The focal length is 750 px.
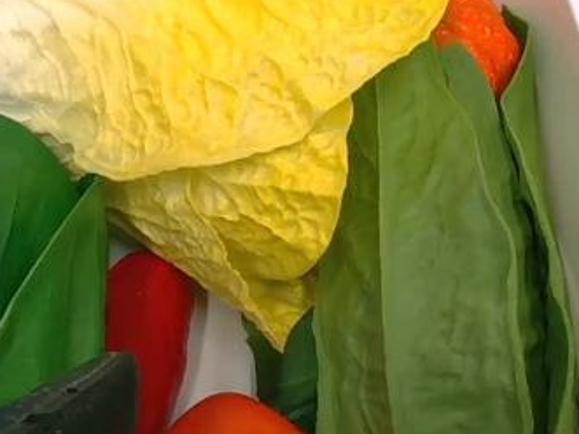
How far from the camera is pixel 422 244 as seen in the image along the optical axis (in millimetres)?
190

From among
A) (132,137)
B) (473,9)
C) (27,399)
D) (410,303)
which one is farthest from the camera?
(473,9)

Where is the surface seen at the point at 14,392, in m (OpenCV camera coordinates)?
(-0.058, 0.038, 0.163)

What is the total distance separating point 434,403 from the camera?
173 millimetres

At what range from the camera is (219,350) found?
0.25 meters

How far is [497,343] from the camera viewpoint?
170mm

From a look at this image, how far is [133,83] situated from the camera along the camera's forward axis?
0.21 meters

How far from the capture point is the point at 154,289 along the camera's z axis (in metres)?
0.23

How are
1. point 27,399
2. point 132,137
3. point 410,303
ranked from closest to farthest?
point 27,399
point 410,303
point 132,137

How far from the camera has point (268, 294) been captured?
0.21 m

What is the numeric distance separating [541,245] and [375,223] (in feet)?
0.15

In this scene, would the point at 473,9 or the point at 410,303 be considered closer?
the point at 410,303

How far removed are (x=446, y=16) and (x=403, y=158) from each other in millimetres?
57

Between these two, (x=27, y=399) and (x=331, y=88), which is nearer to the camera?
(x=27, y=399)

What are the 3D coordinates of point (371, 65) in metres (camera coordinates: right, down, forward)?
(0.021, -0.038, 0.193)

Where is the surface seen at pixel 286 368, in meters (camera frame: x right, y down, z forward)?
(-0.001, 0.043, 0.211)

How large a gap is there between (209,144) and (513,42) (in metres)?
0.11

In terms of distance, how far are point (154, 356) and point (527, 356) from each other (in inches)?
4.19

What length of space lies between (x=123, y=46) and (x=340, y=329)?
0.10m

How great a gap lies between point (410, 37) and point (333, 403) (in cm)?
10.0

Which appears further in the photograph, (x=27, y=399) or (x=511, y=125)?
(x=511, y=125)

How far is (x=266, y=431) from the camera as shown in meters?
0.19

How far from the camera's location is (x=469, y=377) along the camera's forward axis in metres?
0.17
